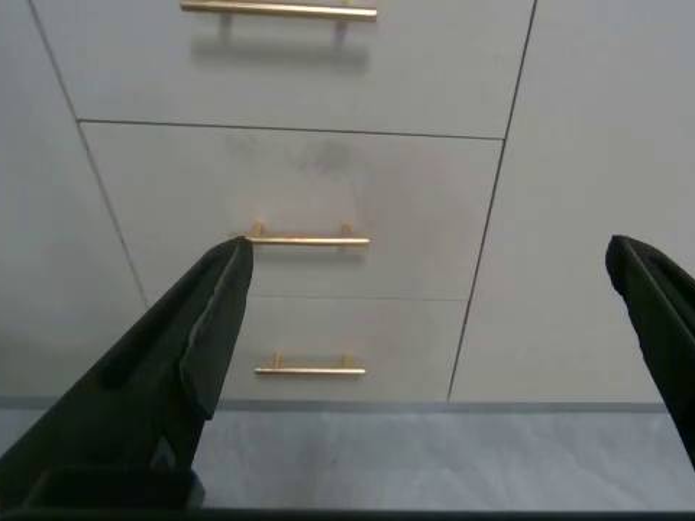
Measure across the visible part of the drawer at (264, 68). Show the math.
True span ≈ 38.6 cm
Edge pixels: (60, 68), (517, 68)
Apparent span = 517 − 60 = 457 px
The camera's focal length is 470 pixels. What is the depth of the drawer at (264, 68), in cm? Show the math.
Distance from the camera = focal length × true span ÷ apparent span = 470 × 38.6 ÷ 457 = 39.7 cm
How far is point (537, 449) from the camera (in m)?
0.78
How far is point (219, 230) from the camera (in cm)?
50.8
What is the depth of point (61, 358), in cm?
65.4
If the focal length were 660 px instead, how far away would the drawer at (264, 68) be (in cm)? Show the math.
Distance from the camera = focal length × true span ÷ apparent span = 660 × 38.6 ÷ 457 = 55.7 cm
